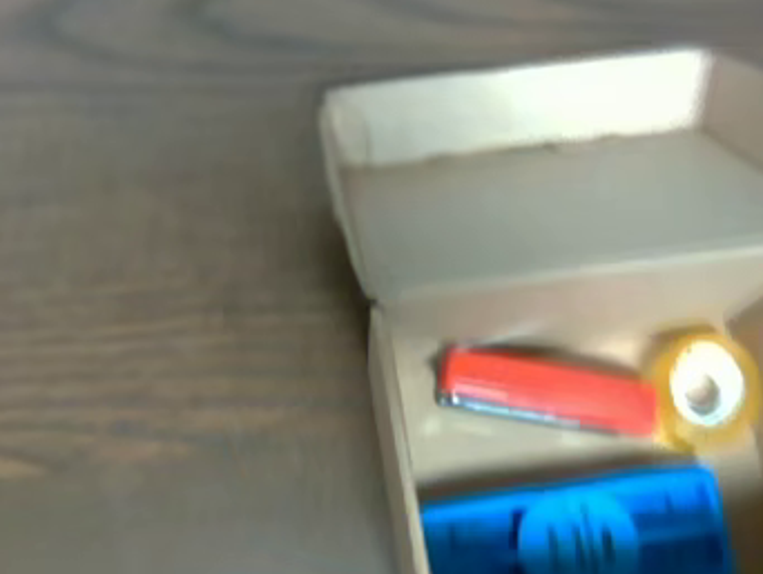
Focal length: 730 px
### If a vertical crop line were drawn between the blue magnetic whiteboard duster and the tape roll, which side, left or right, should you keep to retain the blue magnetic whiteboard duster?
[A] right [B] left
[B]

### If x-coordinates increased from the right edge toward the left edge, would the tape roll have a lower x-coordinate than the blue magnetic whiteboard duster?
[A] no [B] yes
[B]

